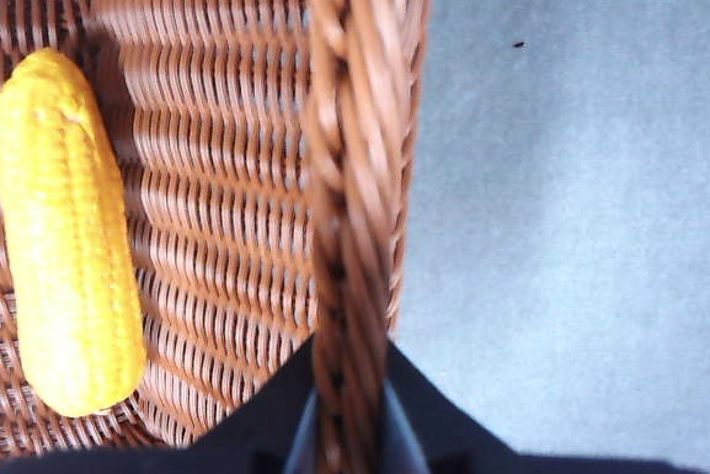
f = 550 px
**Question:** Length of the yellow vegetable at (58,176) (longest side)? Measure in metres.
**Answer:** 0.139 m

